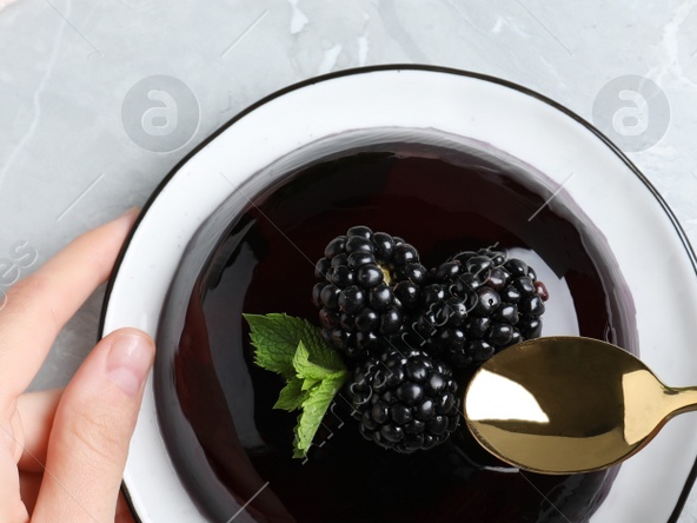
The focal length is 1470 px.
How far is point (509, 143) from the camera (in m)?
0.329
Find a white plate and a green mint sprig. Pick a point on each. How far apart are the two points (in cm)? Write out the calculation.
White plate: at (646, 299), depth ≈ 32.5 cm
Green mint sprig: at (299, 371), depth ≈ 28.8 cm
Difference in the image plane ≈ 7.6 cm
Depth difference = 32.5 - 28.8 = 3.7 cm
Total distance = √(difference in the image plane² + depth difference²) = √(7.6² + 3.7²) = 8.5 cm
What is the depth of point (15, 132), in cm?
35.8
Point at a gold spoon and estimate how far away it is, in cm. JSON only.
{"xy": [632, 401], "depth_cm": 29.2}
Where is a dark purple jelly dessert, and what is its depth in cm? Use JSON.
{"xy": [349, 475], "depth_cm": 30.8}
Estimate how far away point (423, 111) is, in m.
0.332
